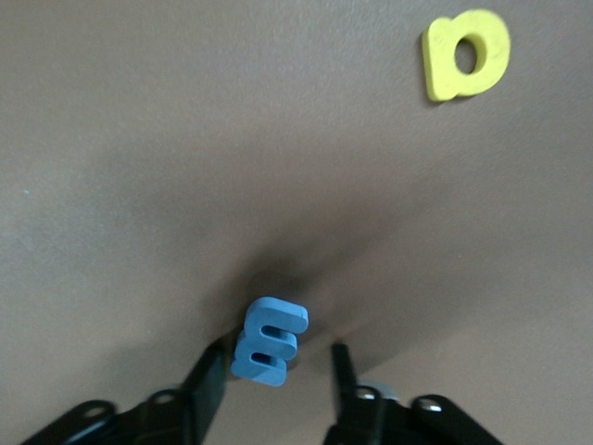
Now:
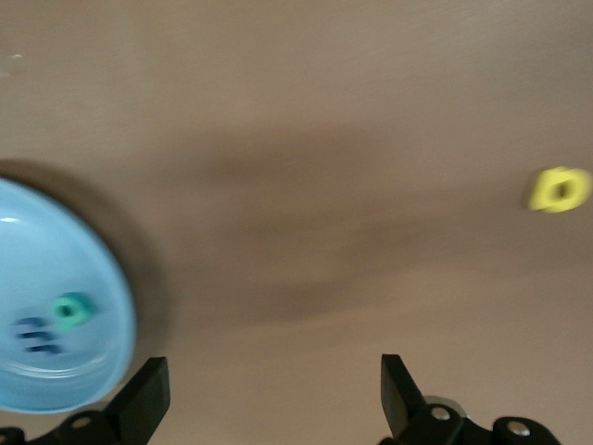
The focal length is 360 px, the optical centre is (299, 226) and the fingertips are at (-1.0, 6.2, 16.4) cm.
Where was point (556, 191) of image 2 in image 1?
[462, 58]
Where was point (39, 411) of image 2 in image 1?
out of view
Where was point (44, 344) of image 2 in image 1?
out of view
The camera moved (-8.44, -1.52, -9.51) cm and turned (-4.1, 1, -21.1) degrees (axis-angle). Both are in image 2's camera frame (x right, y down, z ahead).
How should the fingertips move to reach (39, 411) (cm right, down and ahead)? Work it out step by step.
In image 1: out of view, so can't triangulate
Estimated depth: about 28.6 cm
Right of the camera: about -20.9 cm
Down from the camera: about 14.8 cm
From the fingertips = (right, down, depth) - fingertips = (-20.9, 14.8, 28.6) - (-1.0, 6.2, 16.4) = (-19.9, 8.6, 12.2) cm
Would the fingertips close on that exact spot? no
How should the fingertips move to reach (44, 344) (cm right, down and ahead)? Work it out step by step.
In image 1: out of view, so can't triangulate
Estimated depth: about 28.6 cm
Right of the camera: about -20.5 cm
Down from the camera: about 9.5 cm
From the fingertips = (right, down, depth) - fingertips = (-20.5, 9.5, 28.6) - (-1.0, 6.2, 16.4) = (-19.5, 3.3, 12.2) cm
Would the fingertips close on that exact spot? no
